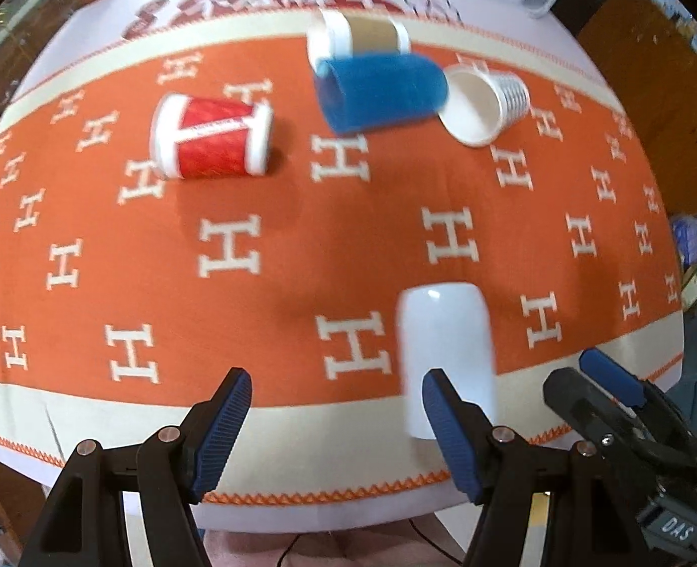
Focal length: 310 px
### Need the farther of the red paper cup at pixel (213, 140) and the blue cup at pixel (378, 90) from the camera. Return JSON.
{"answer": "blue cup"}

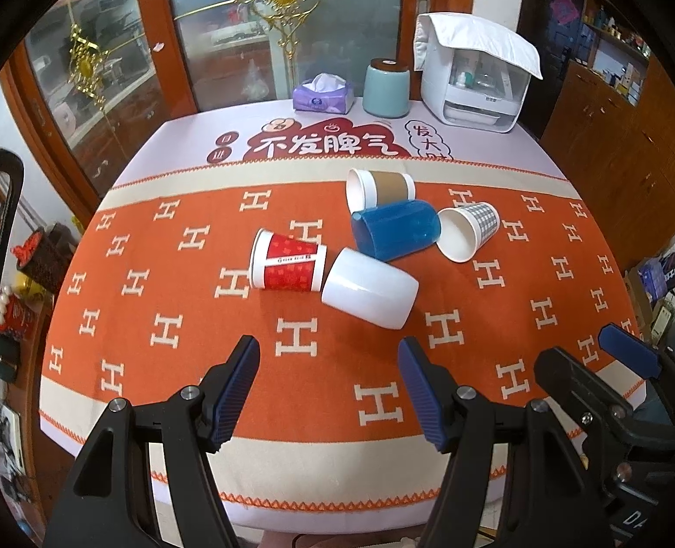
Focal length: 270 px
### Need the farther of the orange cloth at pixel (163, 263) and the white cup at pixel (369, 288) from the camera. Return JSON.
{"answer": "orange cloth"}

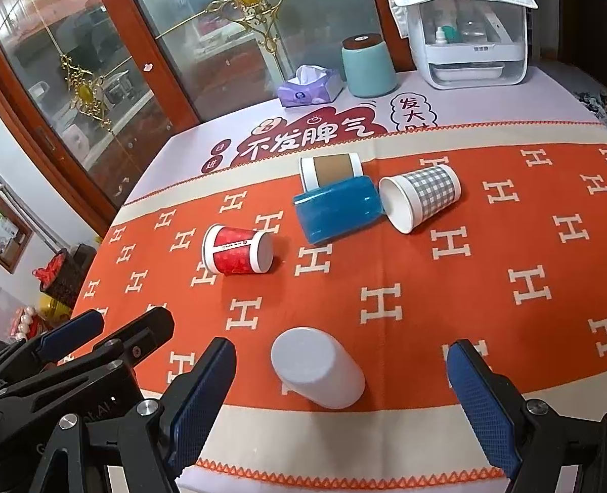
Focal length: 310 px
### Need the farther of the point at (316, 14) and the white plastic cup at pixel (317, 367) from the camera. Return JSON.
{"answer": "point at (316, 14)"}

